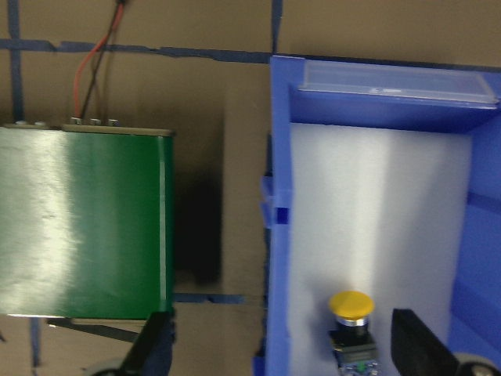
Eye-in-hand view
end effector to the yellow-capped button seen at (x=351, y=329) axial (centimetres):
15
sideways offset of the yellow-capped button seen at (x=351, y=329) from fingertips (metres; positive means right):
0.08
